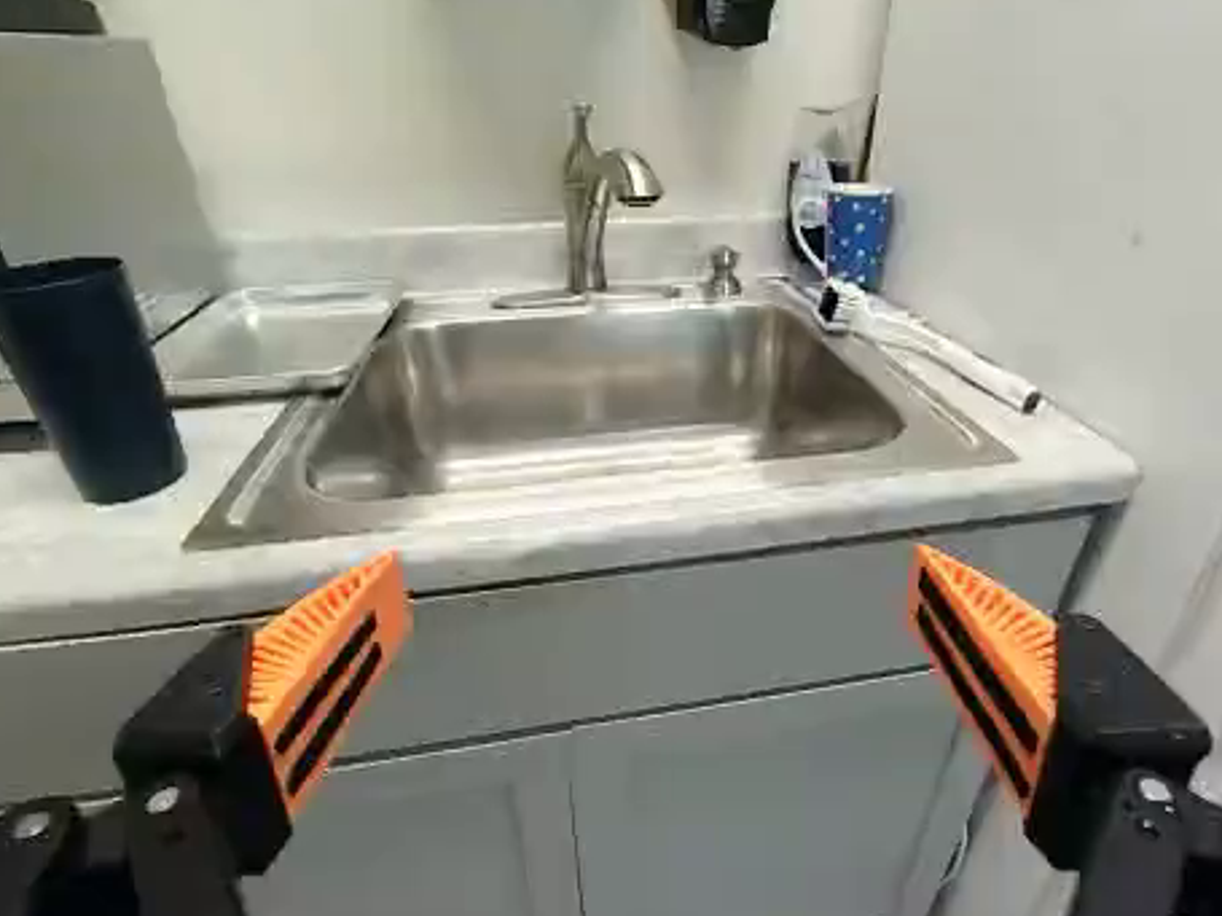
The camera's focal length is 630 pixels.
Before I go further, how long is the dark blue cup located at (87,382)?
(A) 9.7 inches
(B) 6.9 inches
B
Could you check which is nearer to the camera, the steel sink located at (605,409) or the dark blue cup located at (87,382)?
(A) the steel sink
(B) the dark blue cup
B
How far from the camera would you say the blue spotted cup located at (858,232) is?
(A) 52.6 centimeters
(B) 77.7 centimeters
B
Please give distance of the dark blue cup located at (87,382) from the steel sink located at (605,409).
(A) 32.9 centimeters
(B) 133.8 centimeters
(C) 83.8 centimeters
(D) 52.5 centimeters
D
